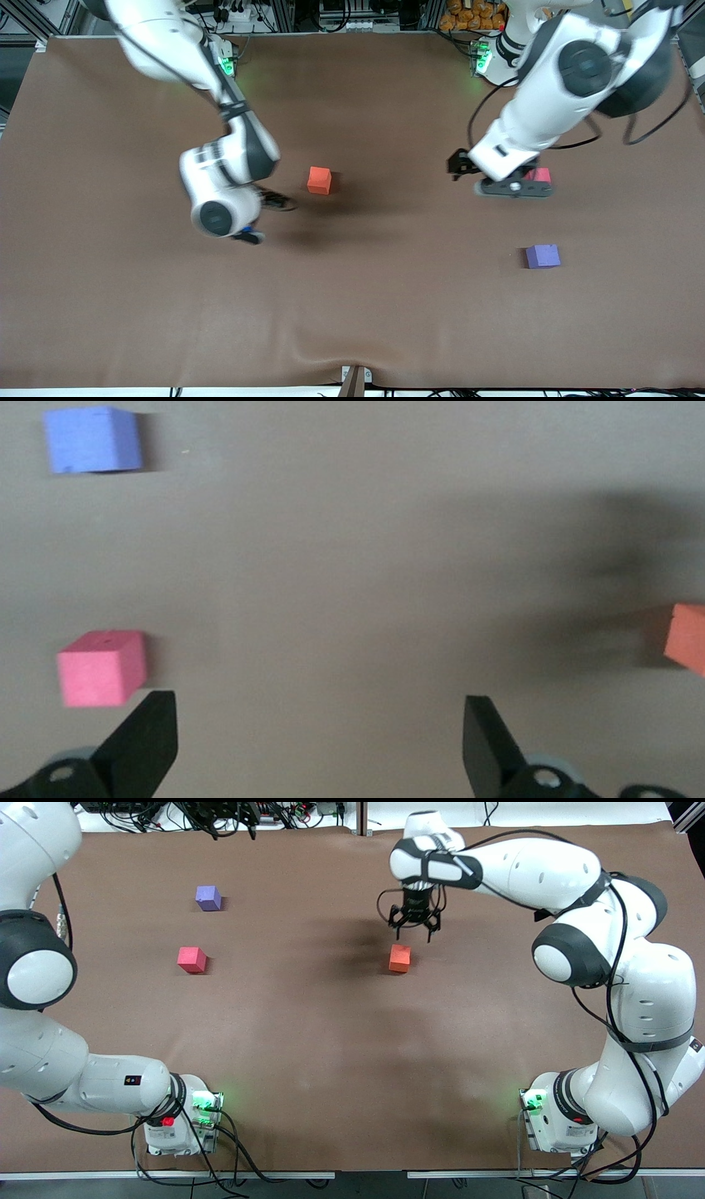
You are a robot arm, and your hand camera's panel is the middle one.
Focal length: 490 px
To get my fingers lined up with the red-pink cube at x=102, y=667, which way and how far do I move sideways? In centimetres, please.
left: 24
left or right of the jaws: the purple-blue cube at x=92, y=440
left
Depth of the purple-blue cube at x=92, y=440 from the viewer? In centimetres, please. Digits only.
45
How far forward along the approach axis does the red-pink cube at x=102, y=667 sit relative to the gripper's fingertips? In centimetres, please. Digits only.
32
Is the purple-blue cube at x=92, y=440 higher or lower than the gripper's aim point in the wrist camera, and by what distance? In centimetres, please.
up: 13
